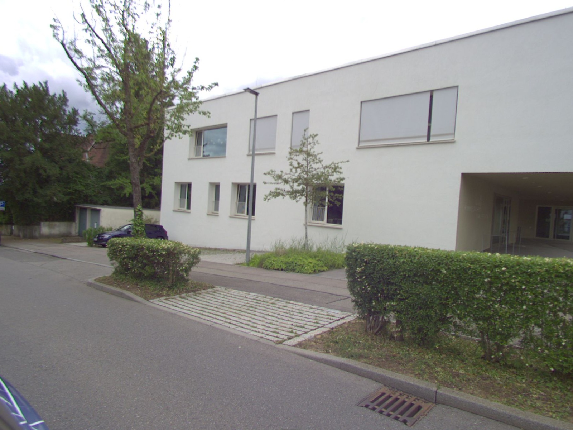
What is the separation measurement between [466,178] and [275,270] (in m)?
7.46

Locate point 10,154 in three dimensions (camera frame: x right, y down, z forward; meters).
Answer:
(-19.90, -4.26, 26.00)

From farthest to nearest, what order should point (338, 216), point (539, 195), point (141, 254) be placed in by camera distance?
1. point (539, 195)
2. point (338, 216)
3. point (141, 254)

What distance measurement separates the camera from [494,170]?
452 inches

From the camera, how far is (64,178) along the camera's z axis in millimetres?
28994

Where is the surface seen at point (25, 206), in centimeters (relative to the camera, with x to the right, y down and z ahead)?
(-2143, -70, 2959)

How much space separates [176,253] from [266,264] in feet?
14.9

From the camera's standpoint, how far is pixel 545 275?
315 centimetres

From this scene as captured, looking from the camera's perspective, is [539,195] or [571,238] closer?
[539,195]

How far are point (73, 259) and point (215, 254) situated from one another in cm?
580

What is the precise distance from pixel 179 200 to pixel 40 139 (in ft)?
43.6

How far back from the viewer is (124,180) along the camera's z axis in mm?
30040

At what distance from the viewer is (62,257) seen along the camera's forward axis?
15800mm

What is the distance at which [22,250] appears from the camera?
19652 millimetres

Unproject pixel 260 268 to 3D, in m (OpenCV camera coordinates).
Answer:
(-0.83, 1.68, 11.56)

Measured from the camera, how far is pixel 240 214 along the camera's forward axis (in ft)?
66.7

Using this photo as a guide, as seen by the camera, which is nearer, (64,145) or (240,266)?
(240,266)

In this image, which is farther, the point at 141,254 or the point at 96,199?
the point at 96,199

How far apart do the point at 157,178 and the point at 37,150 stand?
9.24 meters

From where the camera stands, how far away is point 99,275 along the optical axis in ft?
33.2

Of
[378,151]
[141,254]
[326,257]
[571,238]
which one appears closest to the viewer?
[141,254]

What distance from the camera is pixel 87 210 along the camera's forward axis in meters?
28.2

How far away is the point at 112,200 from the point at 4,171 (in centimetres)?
783
